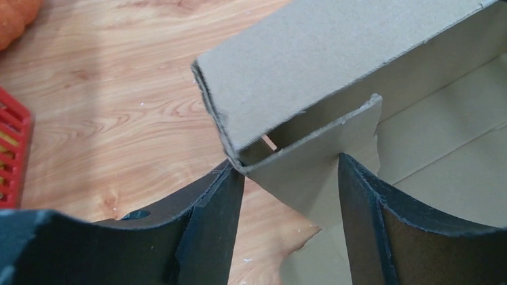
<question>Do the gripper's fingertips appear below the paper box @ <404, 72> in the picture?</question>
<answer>yes</answer>
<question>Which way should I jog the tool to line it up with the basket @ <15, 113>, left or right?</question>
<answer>left</answer>
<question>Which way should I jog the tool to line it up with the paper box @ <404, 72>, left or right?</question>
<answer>right</answer>
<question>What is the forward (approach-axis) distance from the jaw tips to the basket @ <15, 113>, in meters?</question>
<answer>0.118 m</answer>
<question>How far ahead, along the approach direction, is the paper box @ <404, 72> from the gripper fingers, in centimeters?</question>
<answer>10.5 cm</answer>
